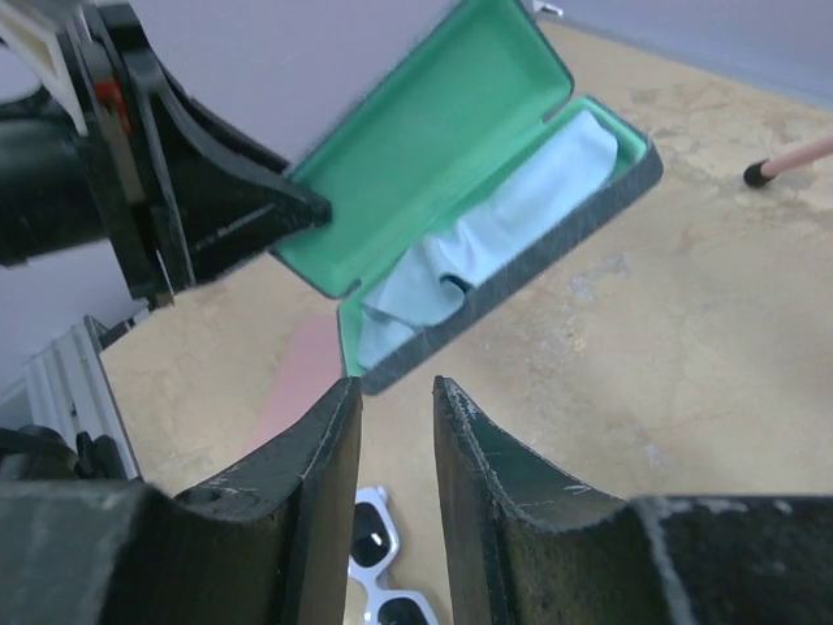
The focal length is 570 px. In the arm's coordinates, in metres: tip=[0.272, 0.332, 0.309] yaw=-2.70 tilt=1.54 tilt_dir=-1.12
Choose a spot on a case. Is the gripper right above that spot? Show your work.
Case: at (448, 145)
Spot straight below the gripper: below the image
Error right in the image ≈ 0.018 m
Error up in the image ≈ 0.161 m
Image right, in the arm's axes = (cos(yaw), sin(yaw)) = (cos(-2.70), sin(-2.70)) = (-0.904, -0.427)
Image up, in the arm's axes = (-sin(yaw), cos(yaw)) = (0.427, -0.904)
Move = error right × image right + error up × image up = 0.018 × (-0.904, -0.427) + 0.161 × (0.427, -0.904) = (0.052, -0.153) m
Target = tip + move = (0.272, 0.332) + (0.052, -0.153) = (0.324, 0.179) m
Distance to move = √(0.052² + (-0.153)²) = 0.162 m
Lined up (within 0.02 m)? 0.162 ≥ 0.02, so no
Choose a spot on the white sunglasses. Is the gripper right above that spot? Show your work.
White sunglasses: at (371, 535)
Spot straight below the gripper: below the image
Error right in the image ≈ -0.109 m
Error up in the image ≈ 0.076 m
Image right, in the arm's axes = (cos(yaw), sin(yaw)) = (cos(-2.70), sin(-2.70)) = (-0.904, -0.427)
Image up, in the arm's axes = (-sin(yaw), cos(yaw)) = (0.427, -0.904)
Move = error right × image right + error up × image up = -0.109 × (-0.904, -0.427) + 0.076 × (0.427, -0.904) = (0.131, -0.022) m
Target = tip + move = (0.272, 0.332) + (0.131, -0.022) = (0.403, 0.310) m
Distance to move = √(0.131² + (-0.022)²) = 0.133 m
Lined up (within 0.02 m)? 0.133 ≥ 0.02, so no
